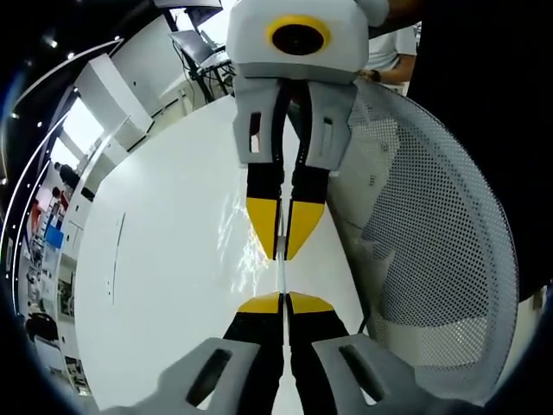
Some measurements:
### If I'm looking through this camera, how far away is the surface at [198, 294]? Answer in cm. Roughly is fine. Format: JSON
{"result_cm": 25}

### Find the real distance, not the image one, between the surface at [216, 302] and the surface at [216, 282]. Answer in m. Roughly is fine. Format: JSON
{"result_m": 0.03}

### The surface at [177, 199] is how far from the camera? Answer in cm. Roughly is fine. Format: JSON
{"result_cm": 38}

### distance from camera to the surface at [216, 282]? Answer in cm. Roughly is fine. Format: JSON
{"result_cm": 26}

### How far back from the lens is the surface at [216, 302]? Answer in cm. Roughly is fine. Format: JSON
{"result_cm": 24}

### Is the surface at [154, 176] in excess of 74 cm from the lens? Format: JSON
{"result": false}

